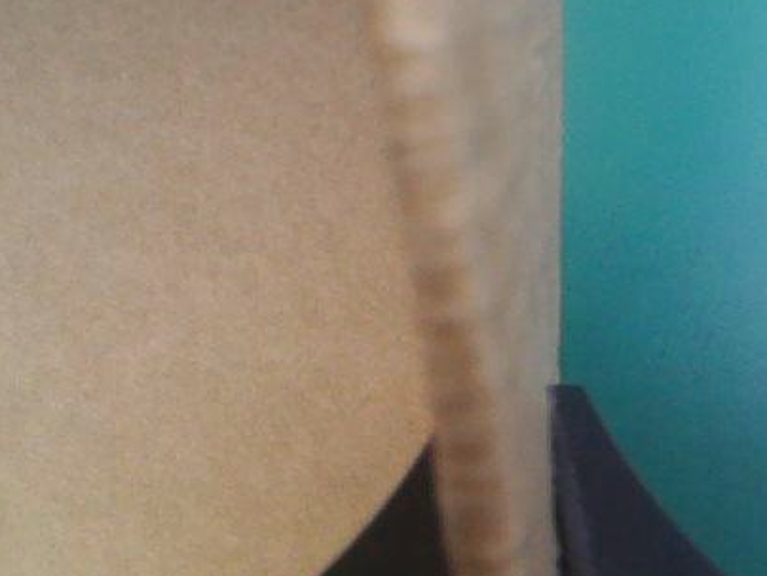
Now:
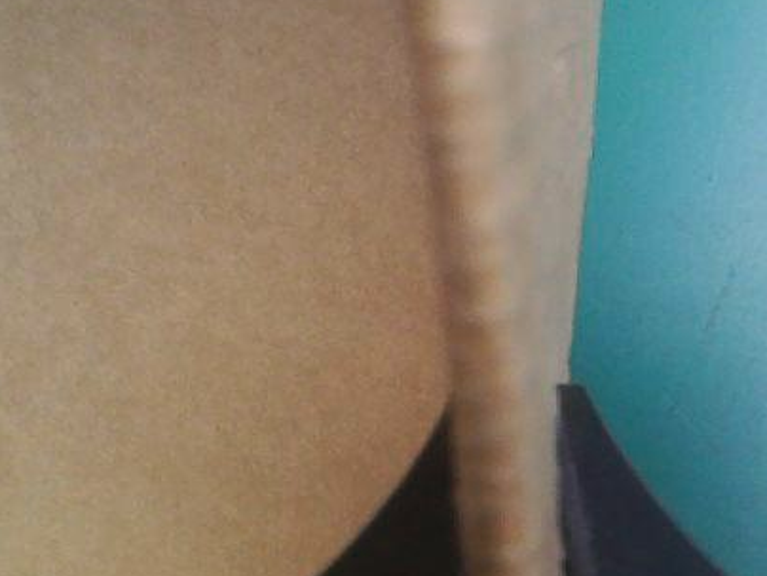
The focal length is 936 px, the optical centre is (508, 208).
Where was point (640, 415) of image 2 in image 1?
[637, 351]
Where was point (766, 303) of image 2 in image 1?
[727, 248]
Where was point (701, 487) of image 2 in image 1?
[688, 401]
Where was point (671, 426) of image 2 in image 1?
[661, 357]
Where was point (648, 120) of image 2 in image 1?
[625, 119]
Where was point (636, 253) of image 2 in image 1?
[624, 225]
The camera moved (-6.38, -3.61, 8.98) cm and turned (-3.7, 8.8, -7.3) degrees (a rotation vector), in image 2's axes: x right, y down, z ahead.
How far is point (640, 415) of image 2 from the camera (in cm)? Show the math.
Same point in image 1: (637, 351)
Lens distortion: small
With the camera's turn undone = (637, 351) rotated by (3.7, -8.8, 7.3) degrees = (477, 295)
Parallax in x = 477 - 640 = -163 px
Pixels from centre = 477 - 508 = -31 px
Depth = (focal length · move right - pixels from centre · move ahead) / parallax = (936 · (-6.38) - (-31) · 8.98) / (-163) = (-5971.68 - (-278.38)) / (-163) = -5693.3 / (-163) = 34.9 cm
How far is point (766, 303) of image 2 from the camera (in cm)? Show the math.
Same point in image 1: (727, 248)
Lens distortion: small
With the camera's turn undone = (727, 248) rotated by (3.7, -8.8, 7.3) degrees = (577, 205)
Parallax in x = 577 - 766 = -189 px
Pixels from centre = 577 - 508 = 69 px
Depth = (focal length · move right - pixels from centre · move ahead) / parallax = (936 · (-6.38) - 69 · 8.98) / (-189) = (-5971.68 - 619.62) / (-189) = -6591.3 / (-189) = 34.9 cm
